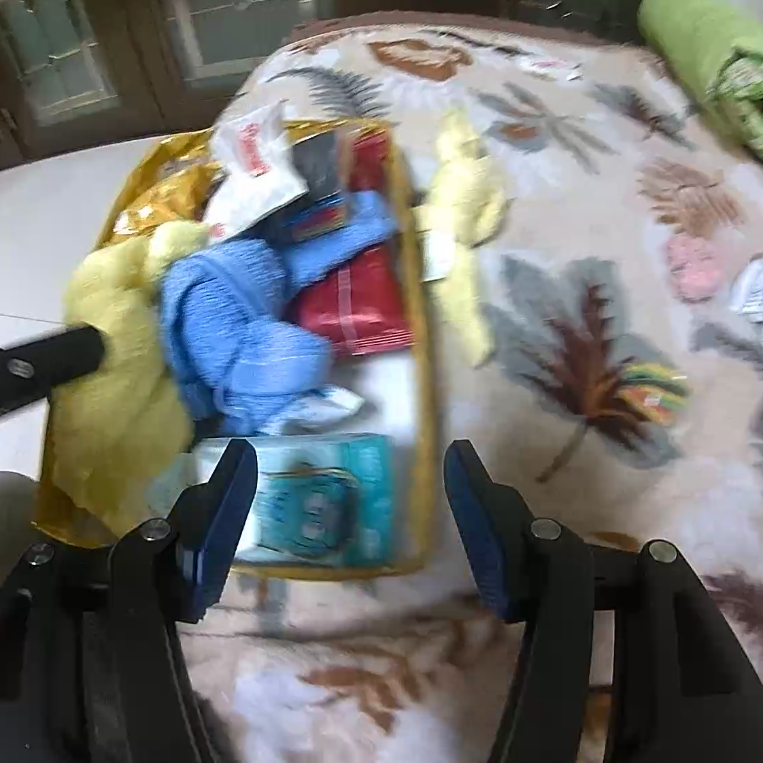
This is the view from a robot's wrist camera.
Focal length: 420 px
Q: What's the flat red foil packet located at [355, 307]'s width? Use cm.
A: About 5.6 cm
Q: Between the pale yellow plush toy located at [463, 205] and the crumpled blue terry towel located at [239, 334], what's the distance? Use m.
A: About 0.152 m
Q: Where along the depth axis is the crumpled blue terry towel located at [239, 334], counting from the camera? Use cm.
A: About 17.9 cm
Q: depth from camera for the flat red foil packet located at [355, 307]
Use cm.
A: About 21.2 cm
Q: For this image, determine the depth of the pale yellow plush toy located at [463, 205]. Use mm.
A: About 238 mm
